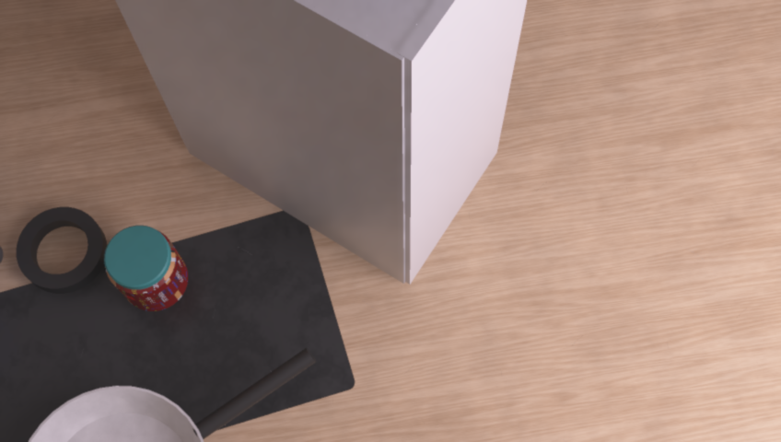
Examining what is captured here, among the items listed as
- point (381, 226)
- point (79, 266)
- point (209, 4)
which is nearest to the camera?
point (209, 4)

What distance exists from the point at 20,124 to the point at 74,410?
0.433 metres

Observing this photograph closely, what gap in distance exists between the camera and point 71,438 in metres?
1.336

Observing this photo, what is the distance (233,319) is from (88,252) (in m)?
0.214

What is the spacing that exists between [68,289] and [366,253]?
39.8 cm

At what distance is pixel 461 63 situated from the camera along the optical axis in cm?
98.8

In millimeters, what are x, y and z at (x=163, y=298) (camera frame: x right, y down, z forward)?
(-293, 100, 1356)

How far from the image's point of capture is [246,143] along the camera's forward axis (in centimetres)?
127.1

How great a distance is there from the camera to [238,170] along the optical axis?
140.3cm

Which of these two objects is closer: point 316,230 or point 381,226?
point 381,226

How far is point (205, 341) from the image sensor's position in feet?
4.532

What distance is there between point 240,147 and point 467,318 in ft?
1.217

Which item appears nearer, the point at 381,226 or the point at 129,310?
the point at 381,226

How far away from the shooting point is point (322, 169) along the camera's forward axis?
3.894 feet

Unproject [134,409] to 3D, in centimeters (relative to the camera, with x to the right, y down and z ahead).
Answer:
(-32.7, 24.0, 134.1)

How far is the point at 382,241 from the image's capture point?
1.293 meters

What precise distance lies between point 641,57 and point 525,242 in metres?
0.334

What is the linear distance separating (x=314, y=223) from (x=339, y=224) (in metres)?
0.076

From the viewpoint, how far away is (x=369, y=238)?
1.312 metres

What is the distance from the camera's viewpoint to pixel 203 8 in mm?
980

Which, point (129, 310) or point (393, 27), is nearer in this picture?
point (393, 27)

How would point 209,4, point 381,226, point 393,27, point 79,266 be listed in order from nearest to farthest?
point 393,27 → point 209,4 → point 381,226 → point 79,266

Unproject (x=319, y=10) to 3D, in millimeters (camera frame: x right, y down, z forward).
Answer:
(-58, -170, 847)
